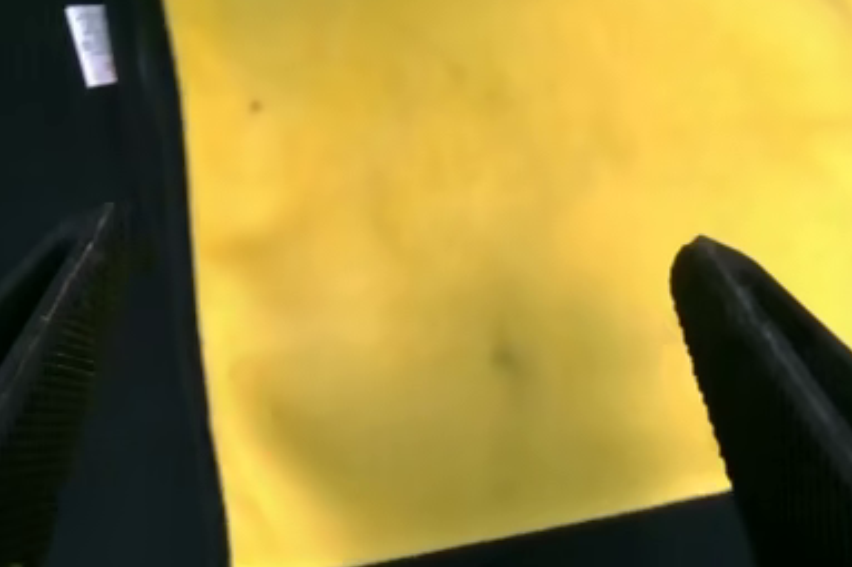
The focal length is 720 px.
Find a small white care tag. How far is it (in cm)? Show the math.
Location: (83, 14)
Endpoints: (83, 5), (99, 86)
Span in pixels = √((99 − 83)² + (86 − 5)²) = 83 px
True span ≈ 2.6 cm
Depth = focal length × true span ÷ span in pixels = 720 × 2.6 ÷ 83 = 22.6 cm
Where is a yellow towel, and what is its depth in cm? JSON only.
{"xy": [508, 96], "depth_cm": 24.2}
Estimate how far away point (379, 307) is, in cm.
24.2
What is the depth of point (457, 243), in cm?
24.4
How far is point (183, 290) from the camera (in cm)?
23.6
